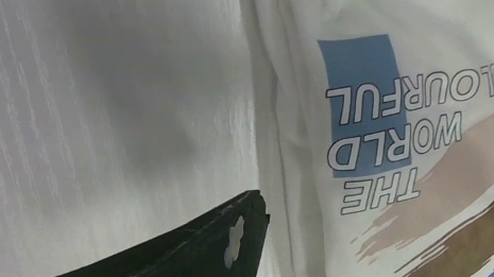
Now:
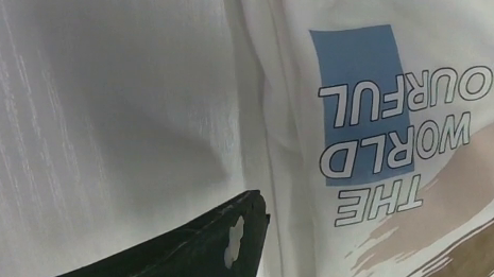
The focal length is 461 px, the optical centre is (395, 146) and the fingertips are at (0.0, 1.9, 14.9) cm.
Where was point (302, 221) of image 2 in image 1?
[310, 212]
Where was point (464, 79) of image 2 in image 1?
[455, 81]
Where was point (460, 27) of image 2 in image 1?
[450, 35]
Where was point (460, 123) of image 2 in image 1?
[452, 122]
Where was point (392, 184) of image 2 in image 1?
[392, 176]
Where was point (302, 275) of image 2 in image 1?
[310, 263]
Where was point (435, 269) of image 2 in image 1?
[432, 256]
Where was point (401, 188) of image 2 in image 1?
[399, 180]
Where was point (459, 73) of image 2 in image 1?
[450, 76]
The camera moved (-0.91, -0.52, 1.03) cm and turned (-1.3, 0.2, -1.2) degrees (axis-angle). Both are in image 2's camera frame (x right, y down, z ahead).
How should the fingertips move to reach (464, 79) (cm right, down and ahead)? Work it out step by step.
In image 1: (455, 81)
Lens distortion: small
Without the rotation = (455, 81) rotated by (1.3, -0.2, 1.2) degrees = (455, 72)
Disparity in x = 455 − 464 = -9 px, too small to triangulate
Depth by eye ≈ 18.6 cm
Right of the camera = (x − centre x) × depth / focal length = (464 − 395) × 18.6 / 461 = 2.8 cm
Down from the camera = (y − centre y) × depth / focal length = (79 − 146) × 18.6 / 461 = -2.7 cm
From the fingertips = (right, down, depth) − fingertips = (2.8, -2.7, 18.6) − (0.0, 1.9, 14.9) = (2.8, -4.6, 3.7) cm
Between the fingers? no
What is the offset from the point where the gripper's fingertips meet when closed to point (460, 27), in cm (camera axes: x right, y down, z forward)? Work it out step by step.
In image 1: (450, 35)
Lens distortion: small
Without the rotation = (450, 35) rotated by (1.3, -0.2, 1.2) degrees = (451, 25)
Disparity in x = 451 − 460 = -9 px, too small to triangulate
Depth by eye ≈ 18.1 cm
Right of the camera = (x − centre x) × depth / focal length = (460 − 395) × 18.1 / 461 = 2.6 cm
Down from the camera = (y − centre y) × depth / focal length = (27 − 146) × 18.1 / 461 = -4.7 cm
From the fingertips = (right, down, depth) − fingertips = (2.6, -4.7, 18.1) − (0.0, 1.9, 14.9) = (2.6, -6.6, 3.2) cm
Between the fingers? no
